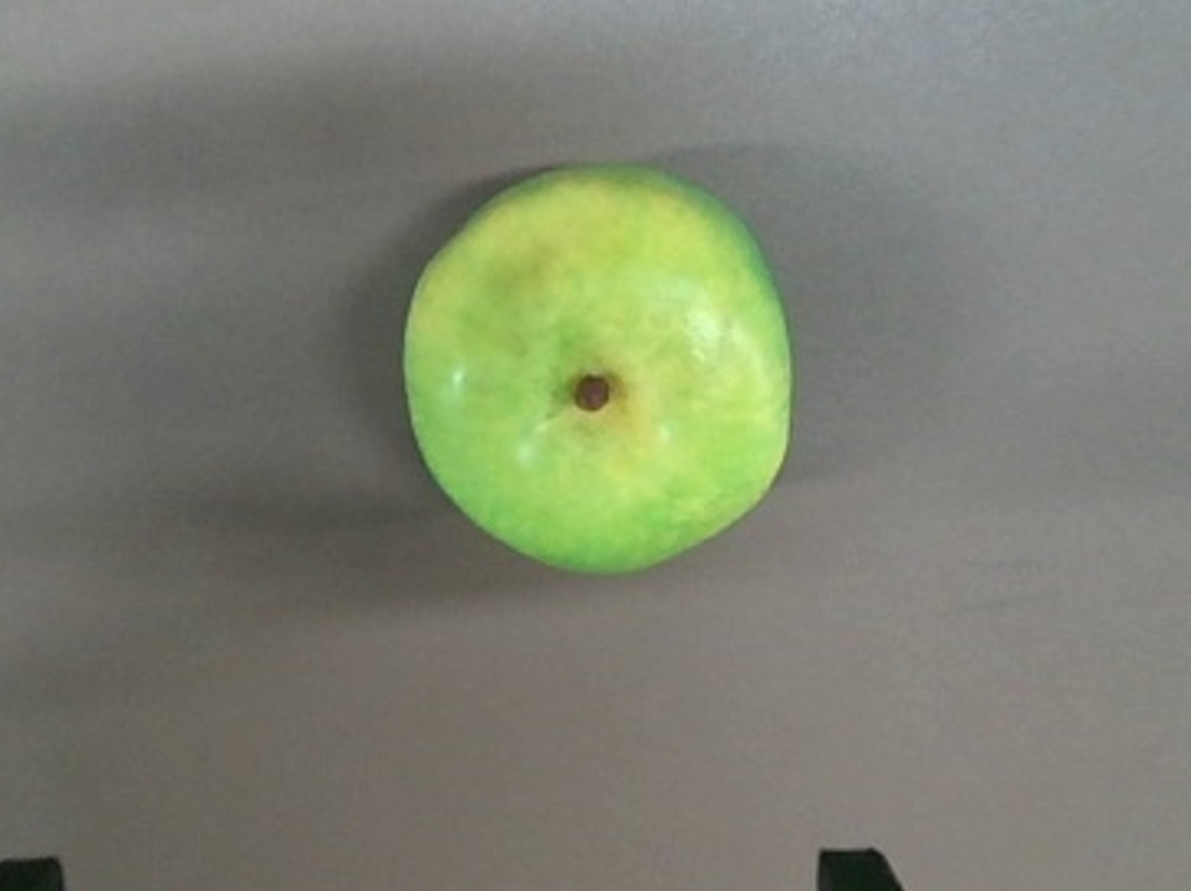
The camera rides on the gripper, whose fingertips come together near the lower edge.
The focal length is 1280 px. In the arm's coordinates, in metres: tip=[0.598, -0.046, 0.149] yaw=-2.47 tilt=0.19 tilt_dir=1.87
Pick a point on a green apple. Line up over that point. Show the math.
Green apple: at (597, 340)
Going straight down, the gripper lands at: (518, 478)
Offset right in the picture ≈ 0.019 m
Offset up in the picture ≈ 0.048 m
Picture right, in the arm's axes = (cos(yaw), sin(yaw)) = (cos(-2.47), sin(-2.47)) = (-0.783, -0.622)
Picture up, in the arm's axes = (-sin(yaw), cos(yaw)) = (0.622, -0.783)
Move = offset right × picture right + offset up × picture up = 0.019 × (-0.783, -0.622) + 0.048 × (0.622, -0.783) = (0.015, -0.049) m
Target = tip + move = (0.598, -0.046) + (0.015, -0.049) = (0.613, -0.095) m
Distance to move = √(0.015² + (-0.049)²) = 0.051 m
Lined up already (within 0.02 m)? 0.051 ≥ 0.02, so no
